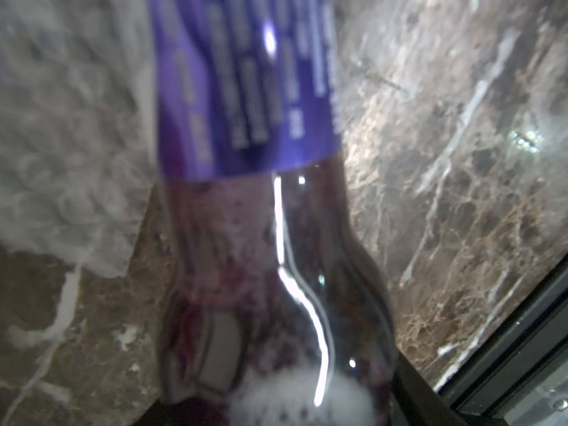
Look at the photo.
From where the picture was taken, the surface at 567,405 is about 5.5 inches away.
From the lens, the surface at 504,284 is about 4.0 inches away.
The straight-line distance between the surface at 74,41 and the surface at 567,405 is 11.3 inches.
